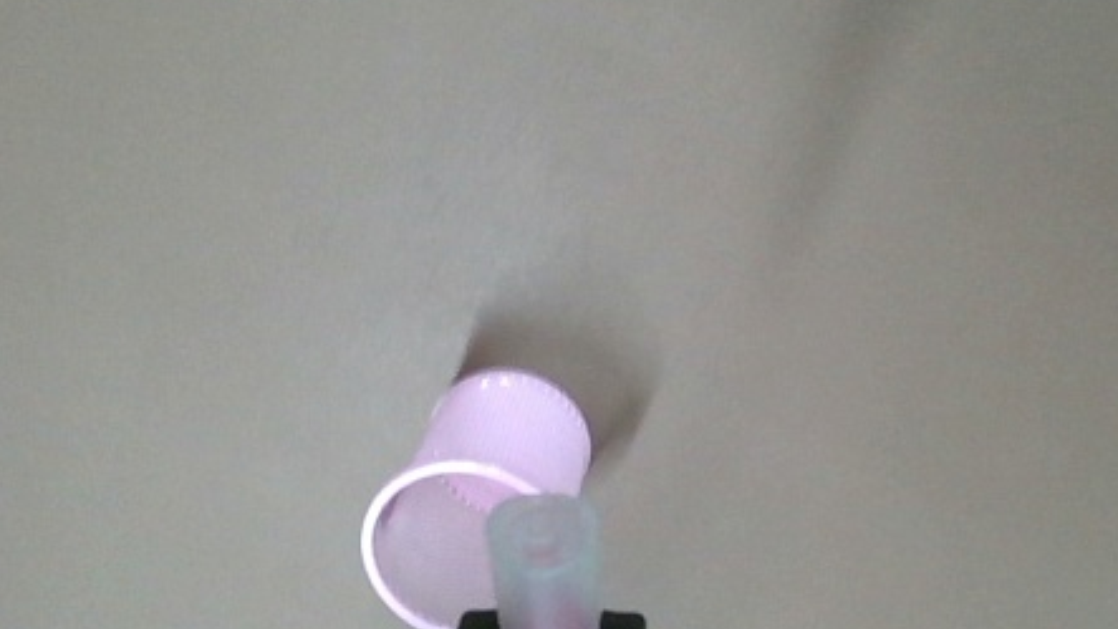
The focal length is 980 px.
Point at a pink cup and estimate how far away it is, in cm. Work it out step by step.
Pixel: (506, 433)
Endpoints: (389, 605), (553, 388)
Size in pixels = sqrt((553 - 389)**2 + (605 - 388)**2) = 272 px
Actual size ~ 12.3 cm
Depth = focal length * actual size / size in pixels = 980 * 12.3 / 272 = 44.3 cm
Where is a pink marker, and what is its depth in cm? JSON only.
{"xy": [543, 534], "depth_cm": 14.4}
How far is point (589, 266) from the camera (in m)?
0.46
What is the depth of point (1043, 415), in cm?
46.5
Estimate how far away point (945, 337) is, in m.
0.46
